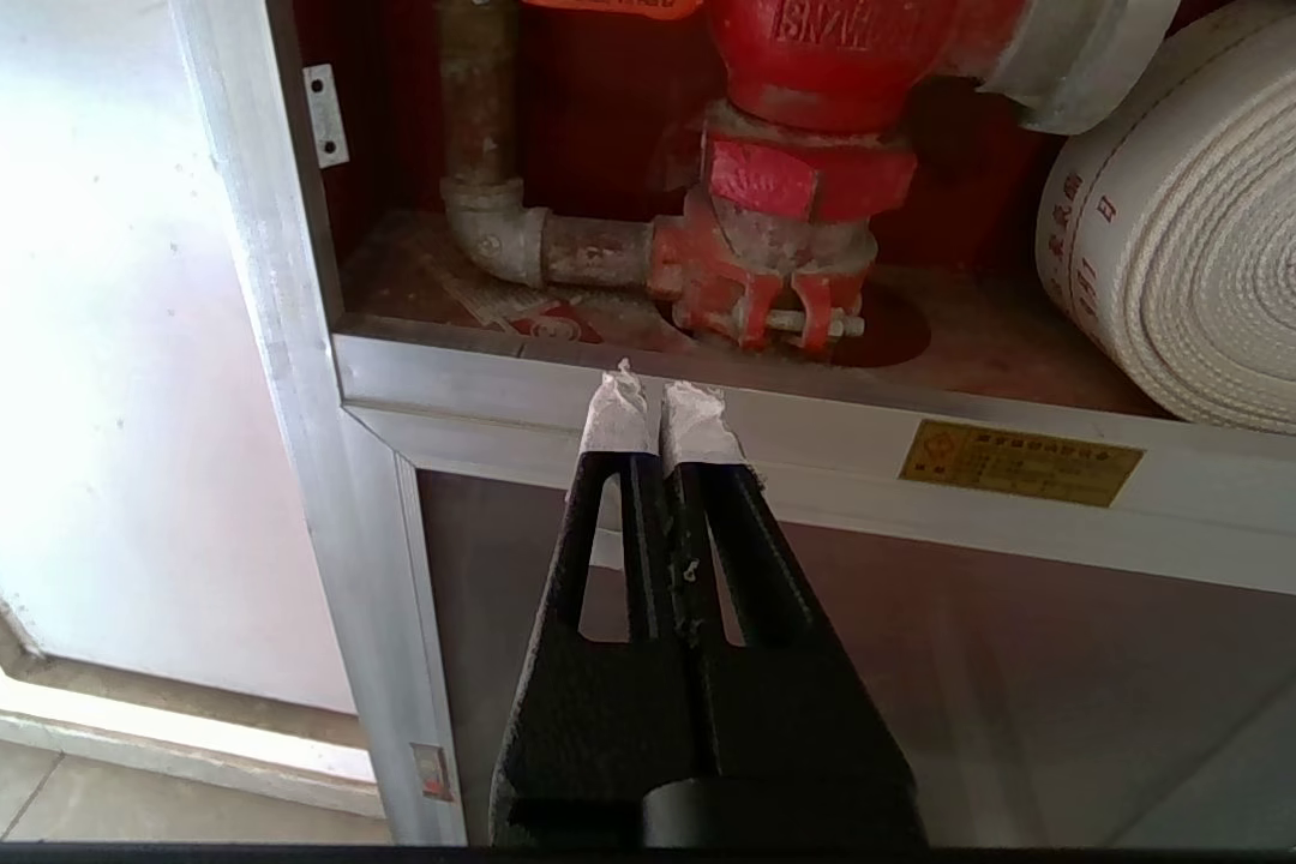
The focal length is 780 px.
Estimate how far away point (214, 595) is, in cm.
90.5
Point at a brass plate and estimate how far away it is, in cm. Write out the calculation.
Position in the image: (1019, 462)
Edges: (910, 448), (1127, 478)
Size in pixels = sqrt((1127 - 910)^2 + (478 - 448)^2) = 219 px
Real size ≈ 9.0 cm
Depth = focal length * real size / size in pixels = 780 * 9.0 / 219 = 32.1 cm
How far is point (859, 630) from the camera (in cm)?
41.5
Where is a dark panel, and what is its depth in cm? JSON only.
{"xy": [1019, 672], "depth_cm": 41.4}
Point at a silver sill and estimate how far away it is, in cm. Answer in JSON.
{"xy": [490, 384], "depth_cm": 35.7}
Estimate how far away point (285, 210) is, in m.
0.318
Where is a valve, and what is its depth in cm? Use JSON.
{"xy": [813, 72], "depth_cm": 29.0}
